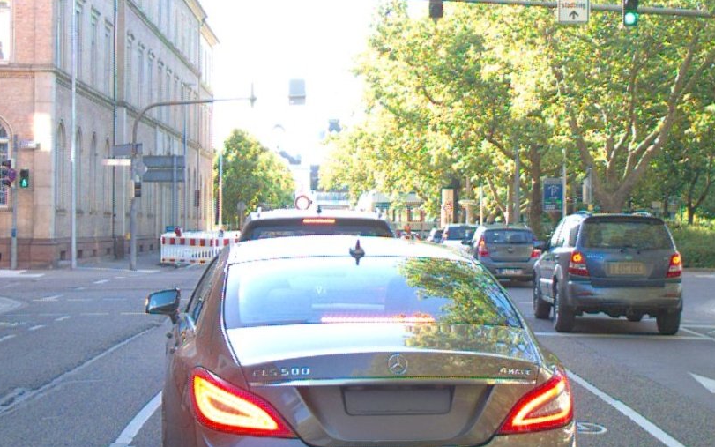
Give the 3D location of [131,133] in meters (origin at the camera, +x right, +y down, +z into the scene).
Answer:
(-9.34, -3.53, 58.90)

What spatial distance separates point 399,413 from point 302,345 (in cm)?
47

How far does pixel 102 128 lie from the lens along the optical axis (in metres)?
53.7

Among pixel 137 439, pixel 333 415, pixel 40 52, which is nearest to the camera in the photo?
pixel 333 415

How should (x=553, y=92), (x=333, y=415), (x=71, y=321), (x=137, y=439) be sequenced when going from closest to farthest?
(x=333, y=415) < (x=137, y=439) < (x=71, y=321) < (x=553, y=92)

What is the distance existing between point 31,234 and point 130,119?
1511 centimetres

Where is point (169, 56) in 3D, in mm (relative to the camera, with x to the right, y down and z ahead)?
(-9473, -7987, 71765)

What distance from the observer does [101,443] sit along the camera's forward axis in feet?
33.2

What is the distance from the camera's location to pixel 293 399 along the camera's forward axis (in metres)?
5.65

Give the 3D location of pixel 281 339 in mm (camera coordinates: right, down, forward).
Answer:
(-305, 447, 5760)

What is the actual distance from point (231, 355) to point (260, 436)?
34cm

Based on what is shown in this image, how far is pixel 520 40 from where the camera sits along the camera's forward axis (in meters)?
47.4

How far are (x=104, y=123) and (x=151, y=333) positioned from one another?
3467 centimetres

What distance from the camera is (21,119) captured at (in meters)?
44.2

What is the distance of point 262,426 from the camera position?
5669 mm

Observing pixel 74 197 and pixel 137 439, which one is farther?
pixel 74 197

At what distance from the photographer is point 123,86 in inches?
2231

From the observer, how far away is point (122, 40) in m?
56.7

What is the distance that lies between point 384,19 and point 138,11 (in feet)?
47.8

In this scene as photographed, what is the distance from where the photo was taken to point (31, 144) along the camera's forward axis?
43922 mm

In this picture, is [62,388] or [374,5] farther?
[374,5]

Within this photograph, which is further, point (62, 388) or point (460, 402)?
point (62, 388)

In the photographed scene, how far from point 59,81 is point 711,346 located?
30246mm
